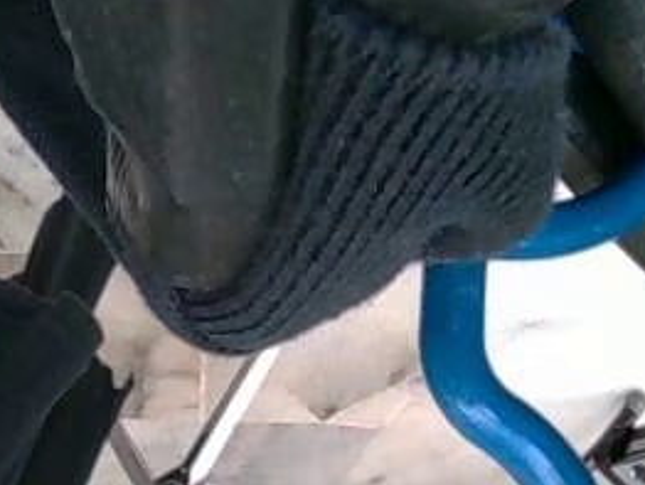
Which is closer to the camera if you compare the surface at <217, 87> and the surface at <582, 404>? surface at <217, 87>
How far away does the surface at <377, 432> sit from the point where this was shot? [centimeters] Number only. 134
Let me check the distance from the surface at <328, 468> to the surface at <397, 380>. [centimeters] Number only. 20
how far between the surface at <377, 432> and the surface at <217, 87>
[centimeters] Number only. 128
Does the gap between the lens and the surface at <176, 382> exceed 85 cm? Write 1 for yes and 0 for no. 1
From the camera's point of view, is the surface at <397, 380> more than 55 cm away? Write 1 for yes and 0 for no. 1
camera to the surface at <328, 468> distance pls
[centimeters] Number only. 139
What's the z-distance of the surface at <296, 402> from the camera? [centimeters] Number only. 131
